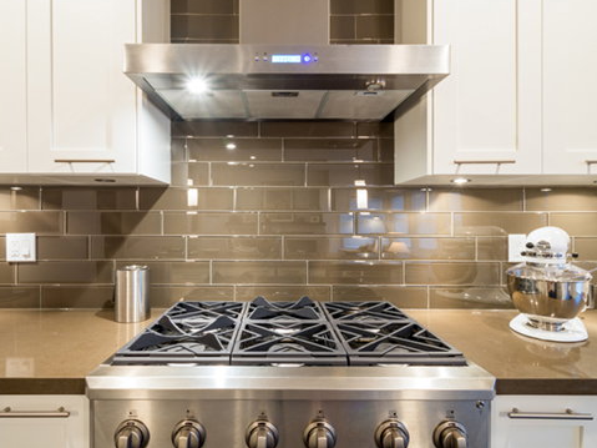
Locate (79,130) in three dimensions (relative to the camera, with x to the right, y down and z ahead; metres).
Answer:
(-0.73, -0.31, 1.20)

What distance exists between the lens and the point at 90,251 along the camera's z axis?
1.54m

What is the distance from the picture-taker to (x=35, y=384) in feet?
2.87

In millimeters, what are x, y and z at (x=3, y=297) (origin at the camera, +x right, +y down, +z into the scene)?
(-1262, 314, 1503)

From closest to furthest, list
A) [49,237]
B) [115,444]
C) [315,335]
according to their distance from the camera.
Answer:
[115,444]
[315,335]
[49,237]

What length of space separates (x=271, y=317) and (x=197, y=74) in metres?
0.85

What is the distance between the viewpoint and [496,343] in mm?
1178

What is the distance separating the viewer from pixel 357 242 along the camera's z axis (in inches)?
62.8

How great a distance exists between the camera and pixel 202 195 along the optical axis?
1.56m

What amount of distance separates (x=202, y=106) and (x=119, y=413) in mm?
1052

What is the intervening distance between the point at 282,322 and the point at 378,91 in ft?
2.77

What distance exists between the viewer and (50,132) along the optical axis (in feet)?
3.92

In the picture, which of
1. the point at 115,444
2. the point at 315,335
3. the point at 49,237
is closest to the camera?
the point at 115,444

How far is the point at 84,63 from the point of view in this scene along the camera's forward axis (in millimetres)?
1194

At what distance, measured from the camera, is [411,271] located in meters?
1.60

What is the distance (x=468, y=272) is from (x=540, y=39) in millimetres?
893

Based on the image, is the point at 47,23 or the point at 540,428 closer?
the point at 540,428

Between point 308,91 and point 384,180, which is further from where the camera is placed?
point 384,180

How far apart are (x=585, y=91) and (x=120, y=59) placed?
156 cm

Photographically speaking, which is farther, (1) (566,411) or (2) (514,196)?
(2) (514,196)

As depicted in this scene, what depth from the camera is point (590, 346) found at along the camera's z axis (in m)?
1.17

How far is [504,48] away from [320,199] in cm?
83

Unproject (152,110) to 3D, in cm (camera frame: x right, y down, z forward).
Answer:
(-53, -41, 131)
